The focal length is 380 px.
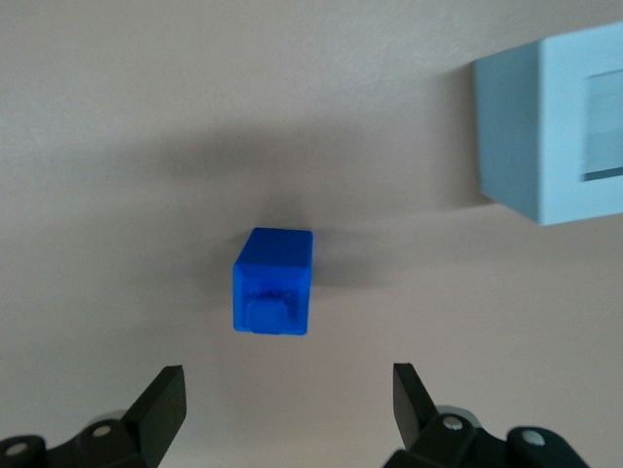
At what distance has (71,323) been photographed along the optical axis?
30.9 cm

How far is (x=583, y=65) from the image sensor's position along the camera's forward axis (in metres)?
0.172

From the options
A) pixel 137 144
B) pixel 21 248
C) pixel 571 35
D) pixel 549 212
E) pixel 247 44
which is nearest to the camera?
pixel 571 35

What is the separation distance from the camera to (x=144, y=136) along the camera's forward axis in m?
0.261

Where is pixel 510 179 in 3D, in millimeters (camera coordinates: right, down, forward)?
(113, -32, 217)

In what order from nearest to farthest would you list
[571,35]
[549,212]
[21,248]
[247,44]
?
1. [571,35]
2. [549,212]
3. [247,44]
4. [21,248]

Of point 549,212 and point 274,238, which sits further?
point 274,238

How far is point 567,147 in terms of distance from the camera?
0.602 ft

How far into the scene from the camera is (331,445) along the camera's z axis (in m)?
0.350

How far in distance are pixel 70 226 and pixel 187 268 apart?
9.2cm

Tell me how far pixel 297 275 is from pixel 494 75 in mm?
162

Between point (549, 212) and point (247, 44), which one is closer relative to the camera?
point (549, 212)

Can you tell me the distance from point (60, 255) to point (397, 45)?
0.292m

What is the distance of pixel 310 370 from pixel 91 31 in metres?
0.297

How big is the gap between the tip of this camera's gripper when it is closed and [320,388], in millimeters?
193

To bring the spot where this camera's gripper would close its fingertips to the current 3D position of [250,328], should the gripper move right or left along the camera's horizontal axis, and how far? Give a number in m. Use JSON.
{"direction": "left", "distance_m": 0.028}

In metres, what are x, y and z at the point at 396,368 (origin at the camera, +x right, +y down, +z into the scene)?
(0.028, 0.046, 0.130)

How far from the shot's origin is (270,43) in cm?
24.2

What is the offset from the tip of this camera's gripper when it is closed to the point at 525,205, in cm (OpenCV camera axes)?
(12.6, -7.0, 5.2)

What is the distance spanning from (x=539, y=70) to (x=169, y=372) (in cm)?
20.5

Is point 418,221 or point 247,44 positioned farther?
point 418,221

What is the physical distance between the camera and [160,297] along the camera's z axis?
0.301 m

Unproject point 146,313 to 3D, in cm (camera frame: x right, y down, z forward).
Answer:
(-13.9, 6.5, 30.6)

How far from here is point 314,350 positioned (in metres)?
0.316

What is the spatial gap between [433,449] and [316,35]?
23.7cm

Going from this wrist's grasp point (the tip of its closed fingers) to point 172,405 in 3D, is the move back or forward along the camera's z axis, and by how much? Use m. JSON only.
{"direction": "back", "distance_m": 0.024}

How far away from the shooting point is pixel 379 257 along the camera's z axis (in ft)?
0.948
